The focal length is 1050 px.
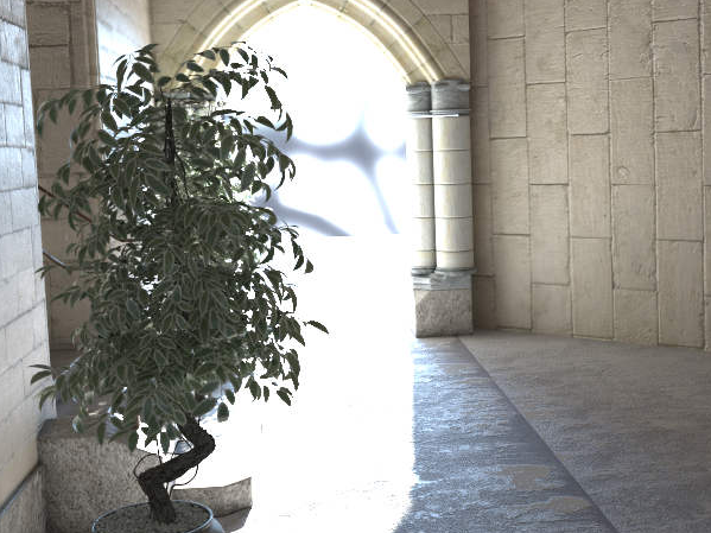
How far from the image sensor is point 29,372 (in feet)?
11.6

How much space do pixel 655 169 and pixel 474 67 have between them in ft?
5.09

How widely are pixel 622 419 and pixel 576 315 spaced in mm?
2136

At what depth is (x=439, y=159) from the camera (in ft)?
23.6

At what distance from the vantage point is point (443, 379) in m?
5.97

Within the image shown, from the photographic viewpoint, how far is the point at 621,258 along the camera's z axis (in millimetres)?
6771

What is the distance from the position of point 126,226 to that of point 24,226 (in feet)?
2.75

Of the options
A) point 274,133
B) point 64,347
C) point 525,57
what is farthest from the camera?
point 274,133

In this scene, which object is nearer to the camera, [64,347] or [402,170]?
[64,347]

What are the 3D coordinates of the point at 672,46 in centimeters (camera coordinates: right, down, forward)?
(195, -135, 638)

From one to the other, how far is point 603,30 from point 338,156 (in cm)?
296

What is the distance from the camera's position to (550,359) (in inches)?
252

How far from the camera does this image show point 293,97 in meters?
8.93

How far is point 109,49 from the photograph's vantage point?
5358mm

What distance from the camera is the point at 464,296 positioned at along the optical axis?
728 cm

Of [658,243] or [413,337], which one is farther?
[413,337]

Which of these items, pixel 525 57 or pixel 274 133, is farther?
pixel 274 133

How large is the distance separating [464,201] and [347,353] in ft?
4.41

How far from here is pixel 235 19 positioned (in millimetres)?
7099

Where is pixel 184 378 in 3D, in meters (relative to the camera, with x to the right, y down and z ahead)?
(-0.48, 0.31, 2.99)

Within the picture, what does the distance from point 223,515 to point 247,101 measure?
556 cm

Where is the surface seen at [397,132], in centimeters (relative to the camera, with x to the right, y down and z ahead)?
(36, -115, 901)

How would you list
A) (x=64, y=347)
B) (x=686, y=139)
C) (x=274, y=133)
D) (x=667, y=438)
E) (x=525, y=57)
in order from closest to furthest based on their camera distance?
1. (x=667, y=438)
2. (x=64, y=347)
3. (x=686, y=139)
4. (x=525, y=57)
5. (x=274, y=133)
